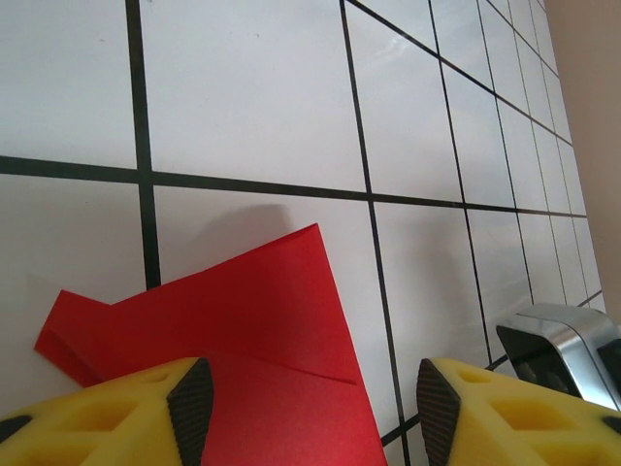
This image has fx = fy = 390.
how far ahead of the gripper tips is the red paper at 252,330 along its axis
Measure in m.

0.021

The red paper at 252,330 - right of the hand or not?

No

